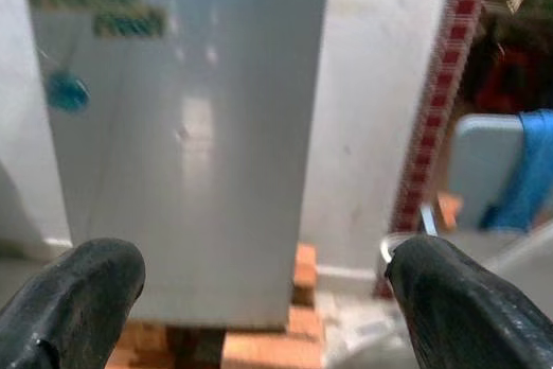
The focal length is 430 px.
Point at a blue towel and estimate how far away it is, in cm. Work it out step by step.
Position in the image: (538, 171)
Edges: (512, 228), (552, 110)
Size in the image = √((552 − 512)² + (228 − 110)²) = 125 px
Physical size ≈ 24.6 cm
Distance from the camera = focal length × physical size / size in the image = 430 × 24.6 / 125 = 84.6 cm
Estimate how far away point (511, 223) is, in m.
0.913
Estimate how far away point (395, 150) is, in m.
1.082
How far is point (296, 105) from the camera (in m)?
0.668
